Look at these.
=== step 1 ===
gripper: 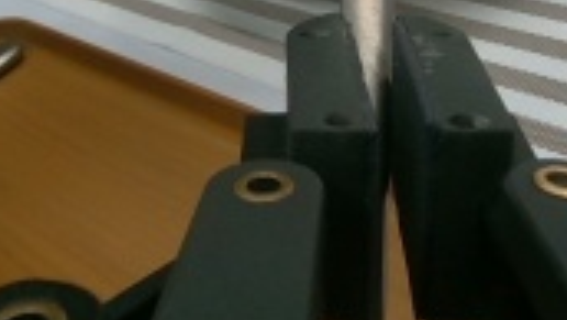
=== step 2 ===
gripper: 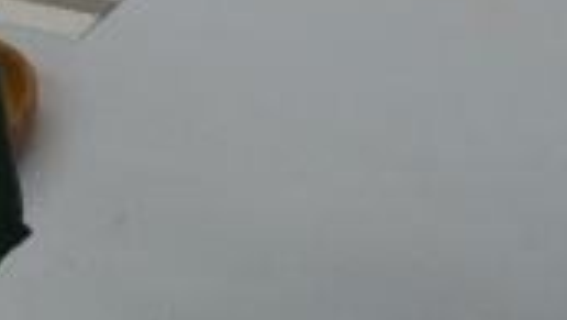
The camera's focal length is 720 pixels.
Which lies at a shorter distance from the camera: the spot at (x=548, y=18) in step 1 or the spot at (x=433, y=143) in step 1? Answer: spot at (x=433, y=143) in step 1
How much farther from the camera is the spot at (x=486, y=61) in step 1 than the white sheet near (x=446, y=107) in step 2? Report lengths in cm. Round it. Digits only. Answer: 5
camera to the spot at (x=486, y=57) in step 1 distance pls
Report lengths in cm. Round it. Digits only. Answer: 27
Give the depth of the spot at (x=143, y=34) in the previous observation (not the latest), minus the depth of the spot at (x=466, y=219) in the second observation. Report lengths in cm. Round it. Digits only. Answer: 15
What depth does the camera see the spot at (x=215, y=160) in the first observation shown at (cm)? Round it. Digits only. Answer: 25
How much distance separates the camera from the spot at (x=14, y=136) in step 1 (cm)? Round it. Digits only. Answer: 29
